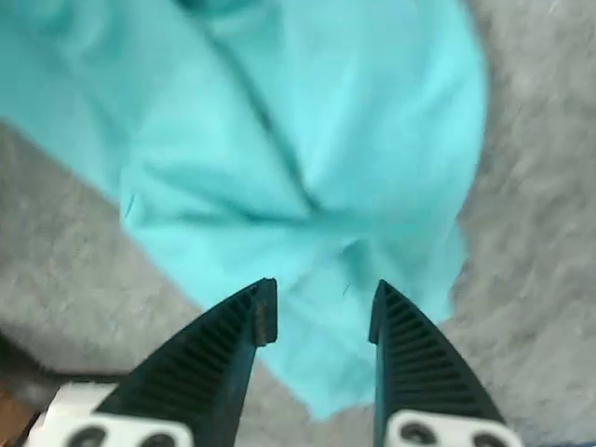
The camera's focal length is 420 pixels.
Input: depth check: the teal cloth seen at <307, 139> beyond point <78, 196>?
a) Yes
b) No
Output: b) No
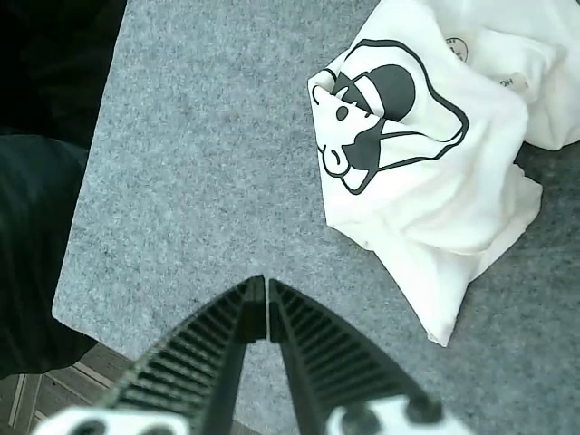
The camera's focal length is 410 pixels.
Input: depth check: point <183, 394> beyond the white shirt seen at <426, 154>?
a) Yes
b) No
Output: b) No
